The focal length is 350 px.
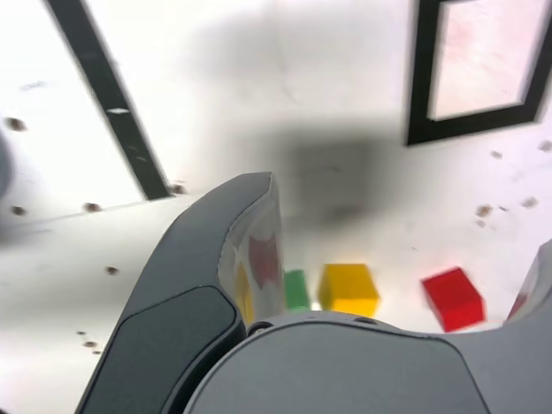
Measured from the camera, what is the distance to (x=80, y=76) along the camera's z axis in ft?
0.63

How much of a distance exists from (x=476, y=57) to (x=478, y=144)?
0.07m

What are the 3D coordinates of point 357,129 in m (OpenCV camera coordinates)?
(0.055, -0.052, 0.232)

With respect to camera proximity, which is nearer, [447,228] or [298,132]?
[298,132]

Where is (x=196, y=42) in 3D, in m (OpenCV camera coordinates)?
(-0.044, -0.091, 0.189)

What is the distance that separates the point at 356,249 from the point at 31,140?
0.25 meters

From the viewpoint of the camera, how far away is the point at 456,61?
21.1 cm

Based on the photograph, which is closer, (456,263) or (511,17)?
(511,17)

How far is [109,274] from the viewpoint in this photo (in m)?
0.29

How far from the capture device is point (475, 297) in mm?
308

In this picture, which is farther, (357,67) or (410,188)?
(410,188)

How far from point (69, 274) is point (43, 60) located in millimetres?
176

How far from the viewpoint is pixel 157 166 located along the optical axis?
23.4 cm

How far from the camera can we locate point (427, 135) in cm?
24.1

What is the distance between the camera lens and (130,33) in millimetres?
183

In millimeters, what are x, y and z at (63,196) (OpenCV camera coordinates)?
(-150, -7, 240)

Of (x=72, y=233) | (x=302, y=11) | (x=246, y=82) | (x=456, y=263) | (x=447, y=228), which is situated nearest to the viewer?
(x=302, y=11)

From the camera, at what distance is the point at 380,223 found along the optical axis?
287mm

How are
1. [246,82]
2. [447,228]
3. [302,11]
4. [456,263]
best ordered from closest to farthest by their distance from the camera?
[302,11]
[246,82]
[447,228]
[456,263]

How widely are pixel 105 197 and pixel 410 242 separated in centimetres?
25.1

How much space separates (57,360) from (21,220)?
0.639ft

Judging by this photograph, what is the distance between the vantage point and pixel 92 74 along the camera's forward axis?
193mm

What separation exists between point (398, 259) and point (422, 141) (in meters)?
0.12
